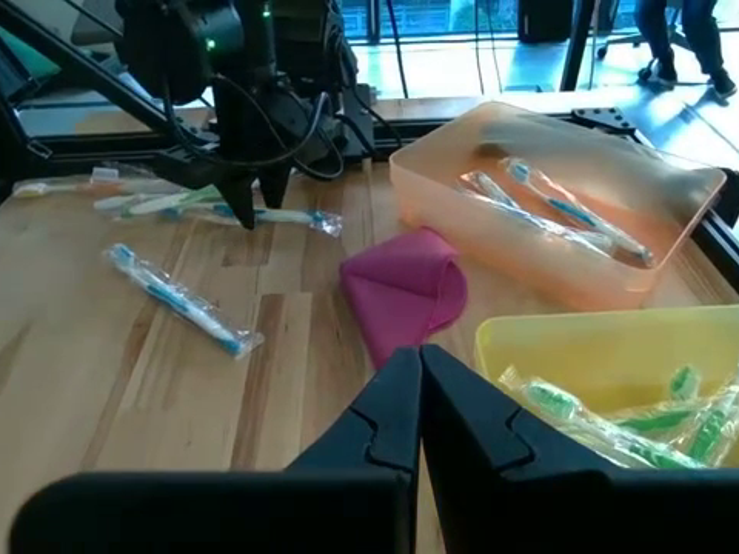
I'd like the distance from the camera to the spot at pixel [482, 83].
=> ~299.9 centimeters
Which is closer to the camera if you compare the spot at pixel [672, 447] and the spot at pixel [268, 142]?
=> the spot at pixel [672, 447]
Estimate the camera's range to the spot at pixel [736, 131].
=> ~260.8 centimeters
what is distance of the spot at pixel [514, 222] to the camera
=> ~41.1 centimeters
